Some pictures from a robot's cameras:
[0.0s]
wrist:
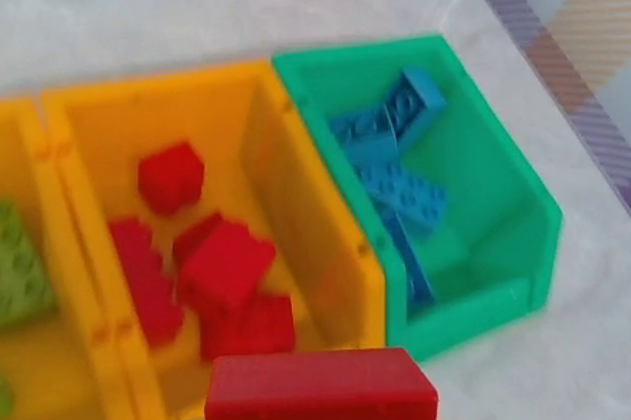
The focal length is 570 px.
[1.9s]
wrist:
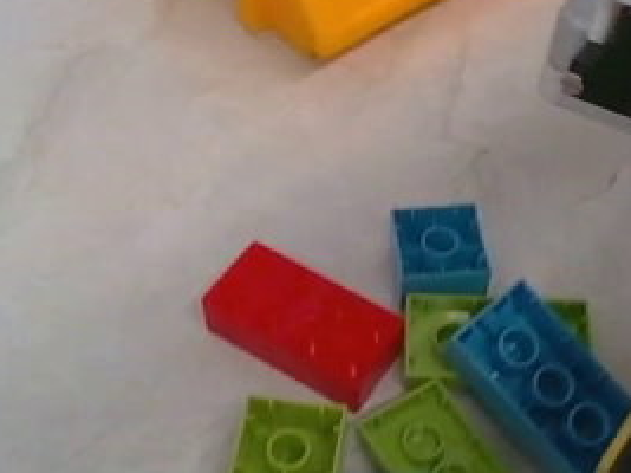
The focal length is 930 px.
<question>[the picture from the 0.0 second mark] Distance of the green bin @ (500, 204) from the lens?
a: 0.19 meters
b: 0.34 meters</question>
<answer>b</answer>
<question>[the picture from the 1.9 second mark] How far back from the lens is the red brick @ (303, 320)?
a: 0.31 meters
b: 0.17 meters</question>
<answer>a</answer>
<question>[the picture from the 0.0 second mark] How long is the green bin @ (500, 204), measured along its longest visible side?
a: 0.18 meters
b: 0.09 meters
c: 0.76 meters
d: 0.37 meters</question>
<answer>a</answer>
